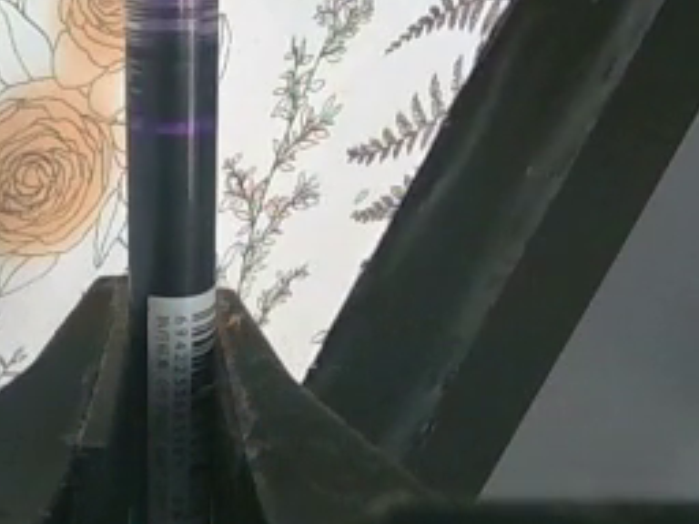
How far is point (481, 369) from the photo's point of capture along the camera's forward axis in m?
0.37

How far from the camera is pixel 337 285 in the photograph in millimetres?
304

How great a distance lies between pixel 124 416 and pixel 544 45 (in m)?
0.23

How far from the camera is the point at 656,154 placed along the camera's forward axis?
0.39 metres

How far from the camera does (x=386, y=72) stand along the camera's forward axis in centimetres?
28.0

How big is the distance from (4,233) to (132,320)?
11.3 centimetres

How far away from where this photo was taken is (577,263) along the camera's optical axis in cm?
38.6

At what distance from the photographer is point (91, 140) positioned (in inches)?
8.90

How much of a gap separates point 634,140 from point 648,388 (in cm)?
13.6

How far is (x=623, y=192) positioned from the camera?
15.20 inches

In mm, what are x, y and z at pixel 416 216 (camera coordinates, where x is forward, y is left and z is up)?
(315, -18, 13)

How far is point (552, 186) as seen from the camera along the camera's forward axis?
355 millimetres

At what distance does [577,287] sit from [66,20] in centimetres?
23.6

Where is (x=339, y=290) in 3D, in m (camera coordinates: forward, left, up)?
(0.306, 0.004, -0.008)

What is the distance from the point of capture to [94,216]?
0.24 metres

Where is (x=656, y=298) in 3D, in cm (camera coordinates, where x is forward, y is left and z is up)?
(43.9, -11.6, -1.3)

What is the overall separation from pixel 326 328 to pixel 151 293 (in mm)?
194
